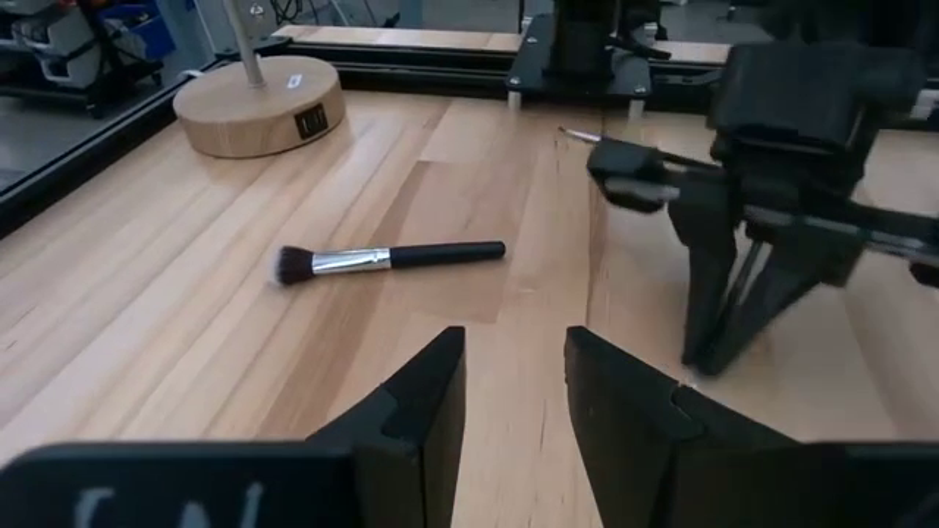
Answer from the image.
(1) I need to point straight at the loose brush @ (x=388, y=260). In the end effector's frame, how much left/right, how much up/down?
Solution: Move 6.1 centimeters to the left and 3.5 centimeters down.
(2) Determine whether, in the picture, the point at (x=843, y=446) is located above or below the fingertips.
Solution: In the picture, the point at (x=843, y=446) is below the fingertips.
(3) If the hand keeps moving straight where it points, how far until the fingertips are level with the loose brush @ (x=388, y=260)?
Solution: That'd be 16.6 centimeters.
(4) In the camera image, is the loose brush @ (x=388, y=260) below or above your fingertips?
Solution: In the camera image, the loose brush @ (x=388, y=260) is above the fingertips.
